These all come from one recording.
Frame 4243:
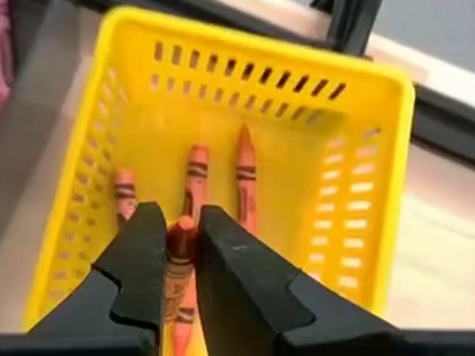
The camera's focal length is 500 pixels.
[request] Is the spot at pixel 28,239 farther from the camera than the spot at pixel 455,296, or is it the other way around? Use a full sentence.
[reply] When the spot at pixel 28,239 and the spot at pixel 455,296 are compared by camera distance, the farther is the spot at pixel 455,296.
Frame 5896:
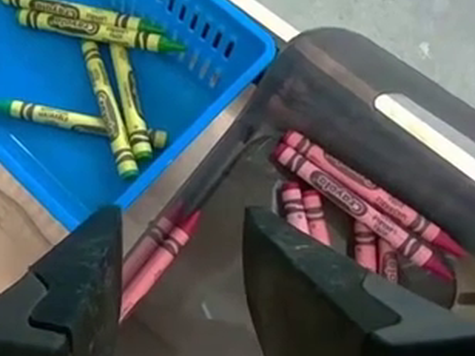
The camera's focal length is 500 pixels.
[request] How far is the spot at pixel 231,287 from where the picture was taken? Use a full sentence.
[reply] The spot at pixel 231,287 sits 23.5 centimetres from the camera.
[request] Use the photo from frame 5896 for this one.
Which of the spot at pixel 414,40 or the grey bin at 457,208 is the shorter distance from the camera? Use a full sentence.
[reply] The spot at pixel 414,40 and the grey bin at 457,208 differ in depth, and the closer of them is the grey bin at 457,208.
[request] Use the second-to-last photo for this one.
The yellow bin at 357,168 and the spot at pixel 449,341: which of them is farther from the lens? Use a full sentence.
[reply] Between the yellow bin at 357,168 and the spot at pixel 449,341, the object deeper in the scene is the yellow bin at 357,168.
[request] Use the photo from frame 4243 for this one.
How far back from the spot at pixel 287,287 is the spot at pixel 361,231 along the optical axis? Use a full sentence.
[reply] Behind the spot at pixel 287,287, at a greater camera distance, sits the spot at pixel 361,231, by 12.0 centimetres.
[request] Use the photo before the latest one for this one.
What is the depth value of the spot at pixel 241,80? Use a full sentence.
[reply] Along the camera's viewing axis, the spot at pixel 241,80 is 20.4 centimetres out.
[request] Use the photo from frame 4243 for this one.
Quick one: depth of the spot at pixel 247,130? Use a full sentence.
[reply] The photo places the spot at pixel 247,130 at a depth of 22.9 centimetres.
